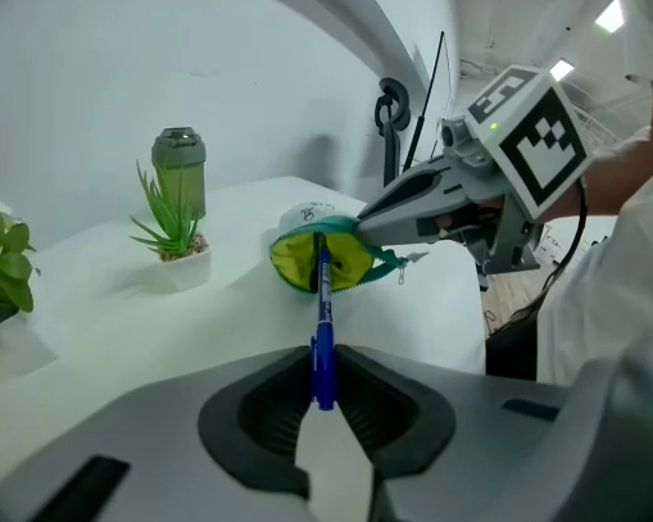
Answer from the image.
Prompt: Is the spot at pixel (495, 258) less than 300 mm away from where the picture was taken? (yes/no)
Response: yes

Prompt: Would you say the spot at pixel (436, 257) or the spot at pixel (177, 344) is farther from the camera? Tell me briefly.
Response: The more distant is the spot at pixel (436, 257).

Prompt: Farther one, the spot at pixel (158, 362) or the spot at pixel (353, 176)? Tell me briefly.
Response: That would be the spot at pixel (353, 176).

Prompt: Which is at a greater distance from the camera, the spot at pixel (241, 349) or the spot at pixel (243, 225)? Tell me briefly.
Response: The spot at pixel (243, 225) is deeper.

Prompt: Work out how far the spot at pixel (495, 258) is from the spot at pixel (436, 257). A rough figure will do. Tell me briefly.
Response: That's roughly 222 mm.

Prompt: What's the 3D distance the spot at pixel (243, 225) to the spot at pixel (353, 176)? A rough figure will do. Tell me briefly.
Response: Around 1060 mm, point to point.

